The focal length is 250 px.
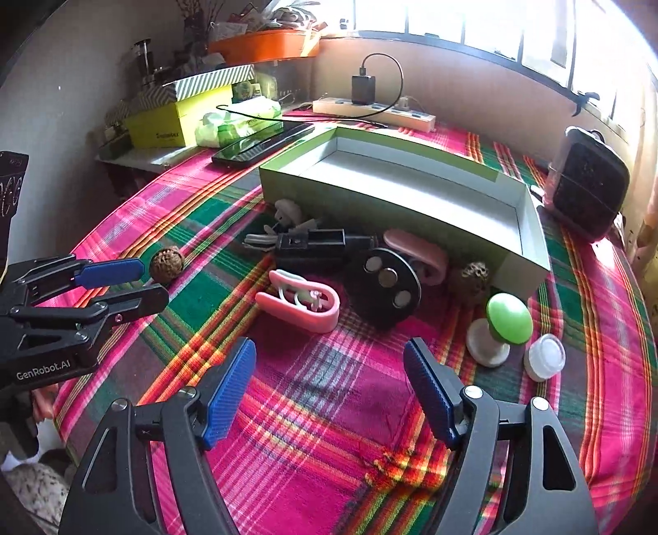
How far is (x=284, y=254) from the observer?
158 millimetres

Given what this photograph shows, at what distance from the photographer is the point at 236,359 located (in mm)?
93

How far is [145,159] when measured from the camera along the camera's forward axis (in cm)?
37.2

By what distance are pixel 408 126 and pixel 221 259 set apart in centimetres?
41.7

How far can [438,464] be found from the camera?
0.089 meters

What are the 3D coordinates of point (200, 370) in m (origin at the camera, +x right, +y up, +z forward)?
(-0.071, -0.053, 0.123)

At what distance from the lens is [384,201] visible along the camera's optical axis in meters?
0.162

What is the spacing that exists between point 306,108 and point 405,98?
0.766 ft

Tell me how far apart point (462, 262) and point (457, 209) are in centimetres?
10.1

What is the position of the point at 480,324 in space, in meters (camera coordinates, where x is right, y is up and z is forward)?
(0.097, -0.030, 0.137)

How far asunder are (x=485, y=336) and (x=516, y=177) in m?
0.336

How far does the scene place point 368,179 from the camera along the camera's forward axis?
251 mm

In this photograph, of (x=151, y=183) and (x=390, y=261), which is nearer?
(x=390, y=261)

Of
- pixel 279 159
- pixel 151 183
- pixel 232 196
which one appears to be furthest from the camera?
pixel 151 183

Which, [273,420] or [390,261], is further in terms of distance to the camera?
[390,261]

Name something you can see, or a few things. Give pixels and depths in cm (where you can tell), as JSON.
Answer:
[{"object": "black disc", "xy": [385, 283], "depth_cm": 14.3}, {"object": "pink clip", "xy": [300, 307], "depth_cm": 13.1}, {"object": "open green box", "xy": [370, 209], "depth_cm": 17.4}, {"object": "white cap", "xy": [545, 360]}, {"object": "black heater", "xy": [588, 193]}, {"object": "green-topped knob", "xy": [508, 319], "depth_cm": 10.8}]

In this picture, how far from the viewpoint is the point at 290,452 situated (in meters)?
0.098

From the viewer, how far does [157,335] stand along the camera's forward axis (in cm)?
13.7
